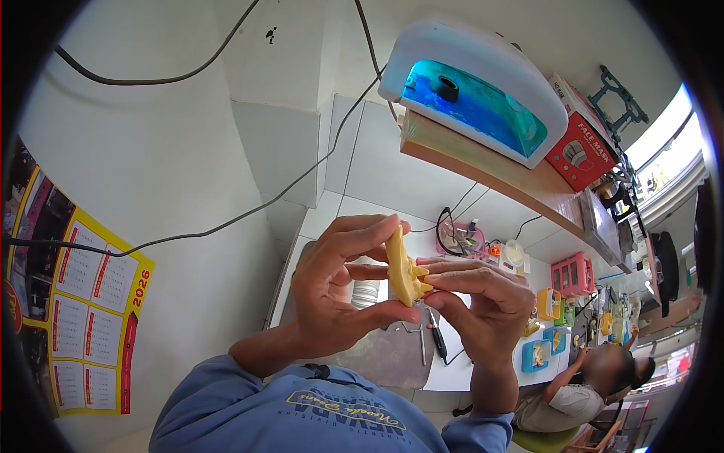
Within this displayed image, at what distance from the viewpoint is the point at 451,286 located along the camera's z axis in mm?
153

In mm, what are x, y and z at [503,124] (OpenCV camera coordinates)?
(175, -135, 216)

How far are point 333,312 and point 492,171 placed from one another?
188 millimetres

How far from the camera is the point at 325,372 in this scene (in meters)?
0.443

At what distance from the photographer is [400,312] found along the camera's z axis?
14.9 centimetres

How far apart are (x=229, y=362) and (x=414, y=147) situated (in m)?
0.359

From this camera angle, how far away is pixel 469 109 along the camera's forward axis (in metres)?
0.212

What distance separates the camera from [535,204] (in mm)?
195

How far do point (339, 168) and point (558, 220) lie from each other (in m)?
0.638

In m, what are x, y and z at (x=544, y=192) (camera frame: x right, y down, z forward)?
(0.213, -0.050, 0.200)

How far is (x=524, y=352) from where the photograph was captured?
26.35 inches

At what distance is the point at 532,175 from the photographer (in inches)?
8.06

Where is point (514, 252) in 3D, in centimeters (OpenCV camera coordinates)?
(57.2, 6.0, 71.3)

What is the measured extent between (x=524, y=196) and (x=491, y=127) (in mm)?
83

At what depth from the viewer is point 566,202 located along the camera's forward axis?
0.206 metres

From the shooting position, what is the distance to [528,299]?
134mm

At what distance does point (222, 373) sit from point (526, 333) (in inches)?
38.73
